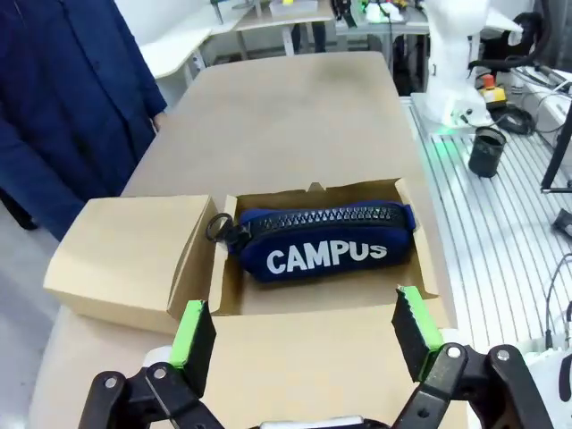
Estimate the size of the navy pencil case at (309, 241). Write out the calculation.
True size ≈ 21.4 cm
Opposite edges: (228, 247), (411, 234)
Apparent size = √((411 - 228)² + (247 - 234)²) = 183 px
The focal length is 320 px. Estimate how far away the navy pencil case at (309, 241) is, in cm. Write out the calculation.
Distance from the camera = focal length × true size / apparent size = 320 × 21.4 / 183 = 37.4 cm
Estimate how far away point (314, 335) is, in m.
0.294
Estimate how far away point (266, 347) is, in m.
0.294
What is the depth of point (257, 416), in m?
0.254
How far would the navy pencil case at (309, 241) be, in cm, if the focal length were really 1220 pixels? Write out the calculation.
Distance from the camera = focal length × true size / apparent size = 1220 × 21.4 / 183 = 142.7 cm
